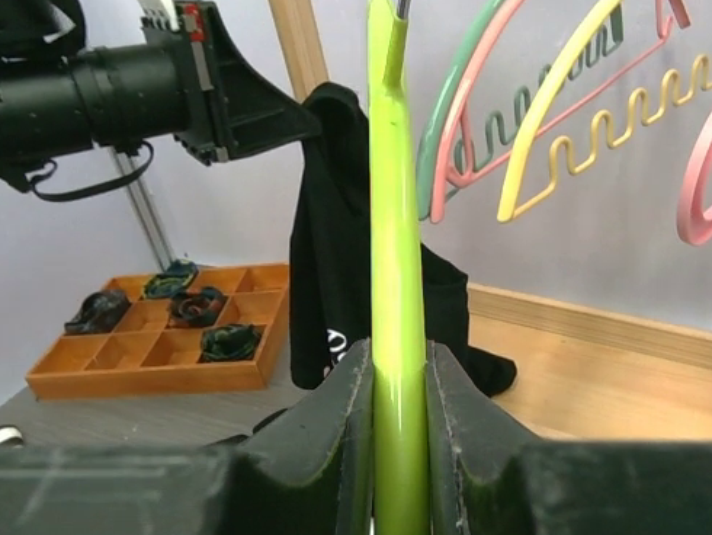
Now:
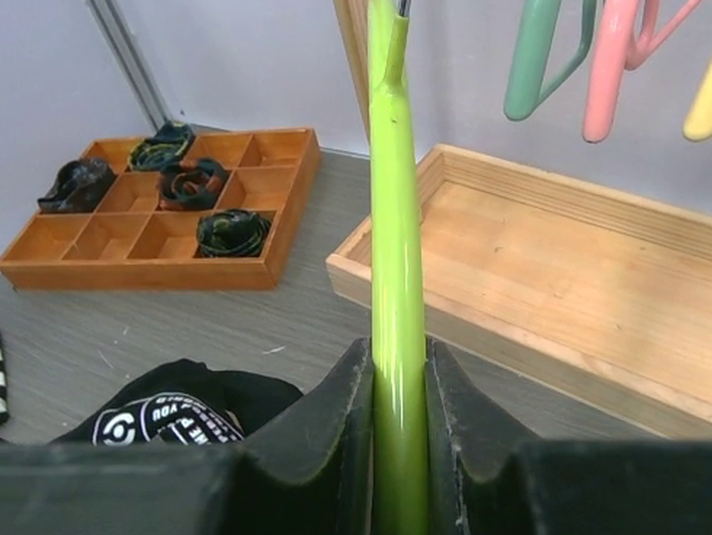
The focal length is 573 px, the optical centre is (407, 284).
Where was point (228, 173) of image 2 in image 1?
[226, 298]
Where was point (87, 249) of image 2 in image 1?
[105, 362]
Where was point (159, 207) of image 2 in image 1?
[167, 325]
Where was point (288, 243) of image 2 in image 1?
[276, 352]
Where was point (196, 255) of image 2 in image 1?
[199, 361]
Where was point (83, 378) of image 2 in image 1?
hidden
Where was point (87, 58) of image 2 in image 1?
[112, 213]
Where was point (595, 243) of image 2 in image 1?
[526, 340]
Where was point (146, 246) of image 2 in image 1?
[155, 358]
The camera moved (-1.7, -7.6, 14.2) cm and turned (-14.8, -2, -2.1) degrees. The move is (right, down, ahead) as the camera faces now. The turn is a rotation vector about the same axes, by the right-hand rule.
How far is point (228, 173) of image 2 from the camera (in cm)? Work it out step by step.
Same point in image 1: (226, 298)
Lens distortion: small
Corrected for the turn = (226, 298) rotated by (14.8, 2, 2.1) degrees = (245, 142)
Disparity in y = 142 - 173 = -31 px
Pixels from centre = 142 - 284 = -142 px
Depth = (focal length * move down - pixels from centre * move ahead) / disparity = (573 * (-7.6) - (-142) * 14.2) / (-31) = (-4354.8 - (-2016.4)) / (-31) = -2338.4 / (-31) = 75.4 cm
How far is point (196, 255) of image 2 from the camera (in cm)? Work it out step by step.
Same point in image 1: (199, 361)
Lens distortion: small
Corrected for the turn = (199, 361) rotated by (14.8, 2, 2.1) degrees = (221, 205)
Disparity in y = 205 - 255 = -50 px
Pixels from centre = 205 - 284 = -79 px
Depth = (focal length * move down - pixels from centre * move ahead) / disparity = (573 * (-7.6) - (-79) * 14.2) / (-50) = (-4354.8 - (-1121.8)) / (-50) = -3233 / (-50) = 64.7 cm
